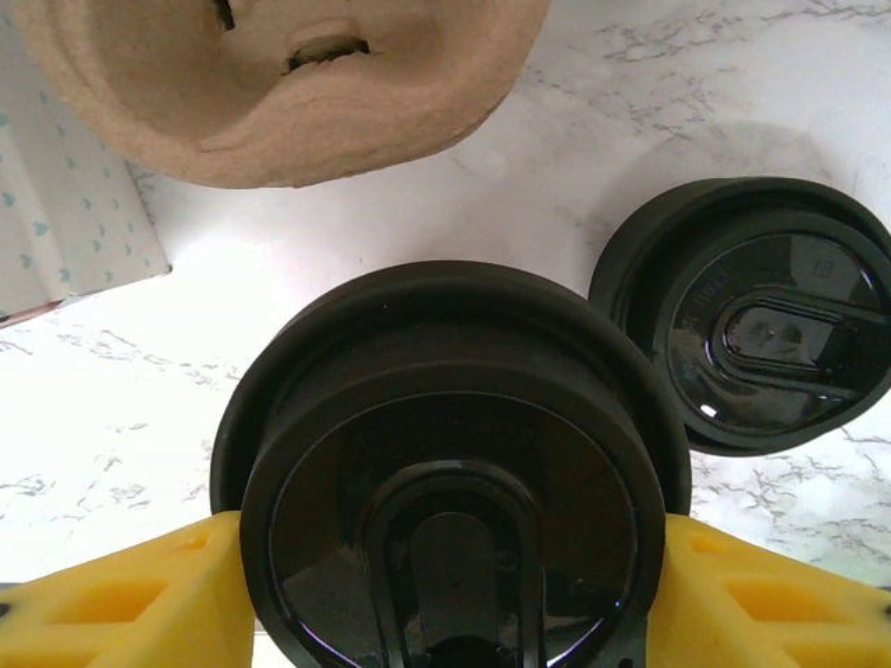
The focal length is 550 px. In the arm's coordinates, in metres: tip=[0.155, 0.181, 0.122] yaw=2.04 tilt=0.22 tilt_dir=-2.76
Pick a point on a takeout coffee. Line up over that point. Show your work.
Takeout coffee: pixel (453, 458)
Going straight down, the gripper lands at: (448, 546)
Offset right in the picture ~ 0.001 m
Offset up in the picture ~ 0.021 m
Picture right, in the arm's axes = (cos(yaw), sin(yaw)) = (cos(2.04), sin(2.04)) = (-0.452, 0.892)
Picture up, in the arm's axes = (-sin(yaw), cos(yaw)) = (-0.892, -0.452)
Move = offset right * picture right + offset up * picture up = 0.001 * (-0.452, 0.892) + 0.021 * (-0.892, -0.452) = (-0.019, -0.009) m
Goal = tip + move = (0.155, 0.181) + (-0.019, -0.009) = (0.136, 0.172) m
Distance to move = sqrt((-0.019)**2 + (-0.009)**2) = 0.021 m
Lined up before the move (within 0.02 m)? 0.021 >= 0.02, so no
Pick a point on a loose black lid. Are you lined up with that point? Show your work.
Loose black lid: pixel (751, 312)
Going straight down, the gripper lands at: (448, 546)
Offset right in the picture ~ 0.090 m
Offset up in the picture ~ 0.026 m
Picture right, in the arm's axes = (cos(yaw), sin(yaw)) = (cos(2.04), sin(2.04)) = (-0.452, 0.892)
Picture up, in the arm's axes = (-sin(yaw), cos(yaw)) = (-0.892, -0.452)
Move = offset right * picture right + offset up * picture up = 0.090 * (-0.452, 0.892) + 0.026 * (-0.892, -0.452) = (-0.064, 0.069) m
Goal = tip + move = (0.155, 0.181) + (-0.064, 0.069) = (0.091, 0.250) m
Distance to move = sqrt((-0.064)**2 + 0.069**2) = 0.094 m
Lined up (within 0.02 m)? 0.094 >= 0.02, so no
